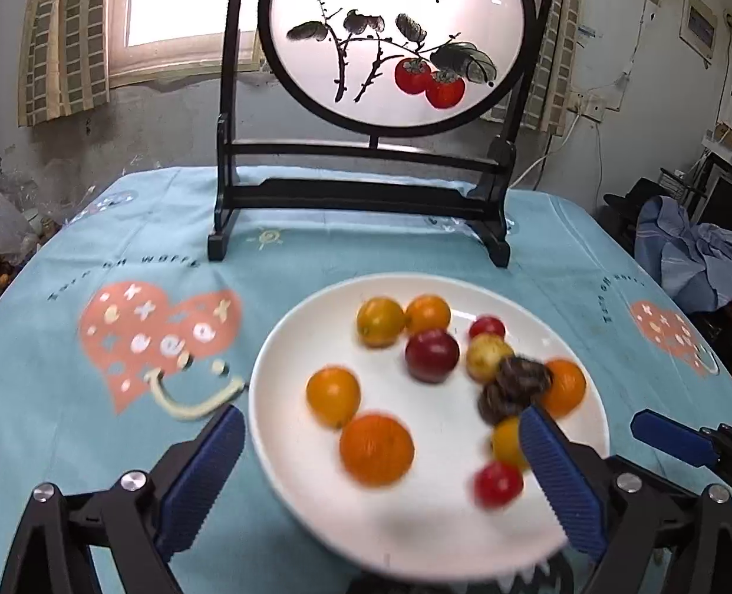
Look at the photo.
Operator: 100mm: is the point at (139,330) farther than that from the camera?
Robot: yes
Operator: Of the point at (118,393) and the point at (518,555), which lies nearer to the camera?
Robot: the point at (518,555)
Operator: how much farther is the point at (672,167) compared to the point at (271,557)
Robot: around 869mm
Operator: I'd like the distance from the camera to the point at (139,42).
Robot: around 733mm
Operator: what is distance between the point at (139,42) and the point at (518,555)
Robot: around 1341mm
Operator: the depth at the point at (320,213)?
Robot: around 471mm
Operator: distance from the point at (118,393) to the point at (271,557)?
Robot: around 160mm
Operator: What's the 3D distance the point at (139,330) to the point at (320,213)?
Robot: around 282mm
